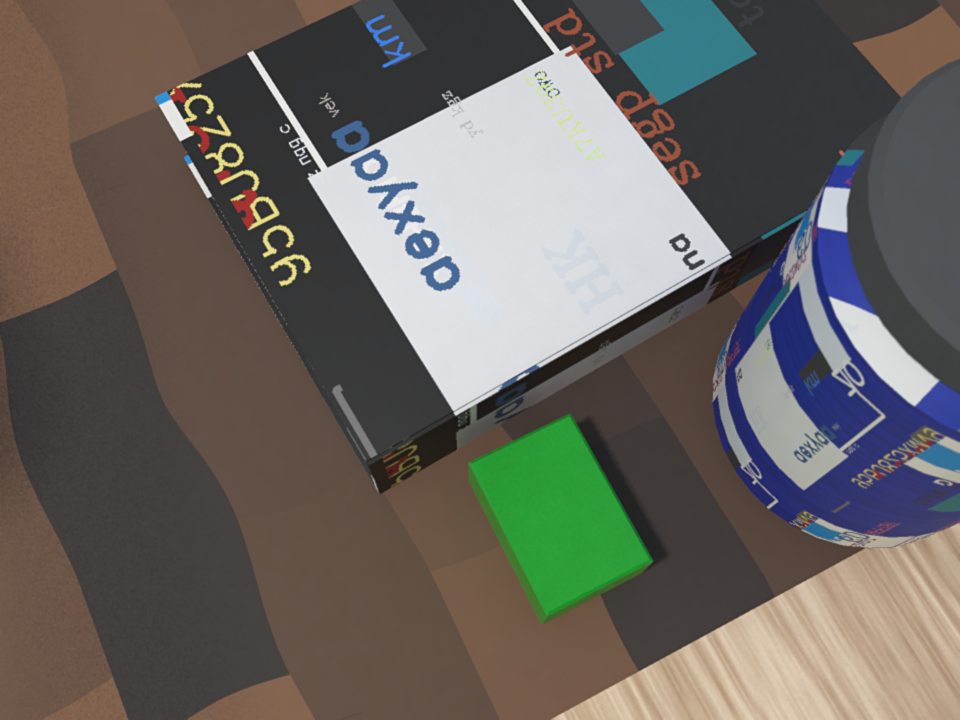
What depth would a depth sensor at the camera report for the block at pixel x=557, y=518? A rough figure will do.
25 cm.
What depth would a depth sensor at the camera report for the book at pixel x=512, y=188? A rough figure will do.
27 cm.
What depth would a depth sensor at the camera report for point x=761, y=211? A rough figure will do.
27 cm.
What depth would a depth sensor at the camera report for point x=532, y=113? A rough figure will do.
28 cm.
What depth would a depth sensor at the camera report for point x=868, y=210? A rough figure will do.
18 cm.
What depth would a depth sensor at the camera report for point x=925, y=455? A rough figure will do.
20 cm.
Give me the range from the camera to point x=842, y=52. A rough figure will do.
29 cm.
i need the depth for point x=496, y=70
A rough figure will do.
29 cm.
